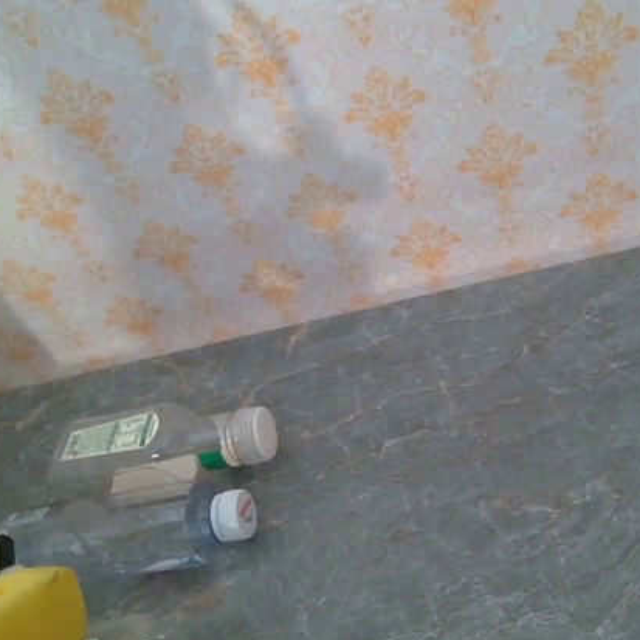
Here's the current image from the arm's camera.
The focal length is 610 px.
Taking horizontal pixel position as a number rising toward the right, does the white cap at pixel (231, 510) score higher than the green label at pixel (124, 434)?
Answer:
Yes
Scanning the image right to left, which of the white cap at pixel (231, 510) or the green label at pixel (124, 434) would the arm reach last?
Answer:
The green label
